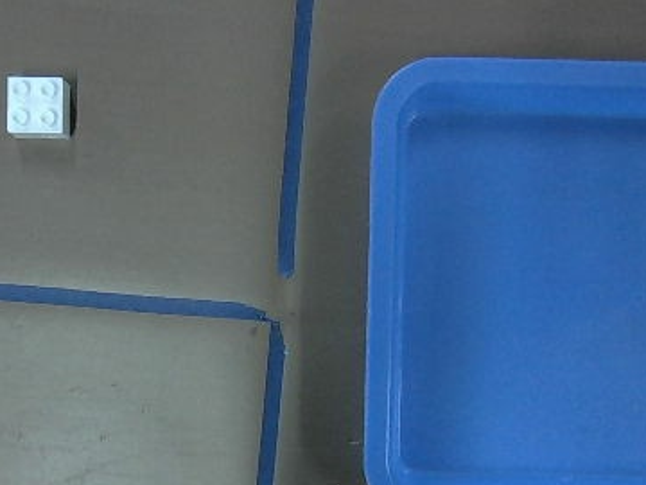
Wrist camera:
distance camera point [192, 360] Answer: It's 498 millimetres away.
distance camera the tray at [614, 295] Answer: It's 519 millimetres away.
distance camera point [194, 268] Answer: It's 501 millimetres away.
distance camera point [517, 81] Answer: It's 490 millimetres away.
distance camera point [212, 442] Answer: It's 497 millimetres away.
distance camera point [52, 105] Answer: It's 479 millimetres away.
